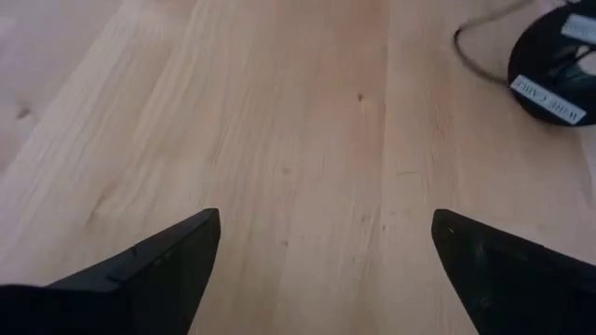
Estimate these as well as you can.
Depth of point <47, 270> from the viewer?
Around 11.7 cm

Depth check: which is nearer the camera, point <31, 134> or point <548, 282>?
Point <548, 282>

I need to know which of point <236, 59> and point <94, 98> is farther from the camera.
Point <236, 59>

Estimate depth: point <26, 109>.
Around 14.5 cm

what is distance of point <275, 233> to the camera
Around 13.6 cm

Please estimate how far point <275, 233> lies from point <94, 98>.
Around 11.6 cm

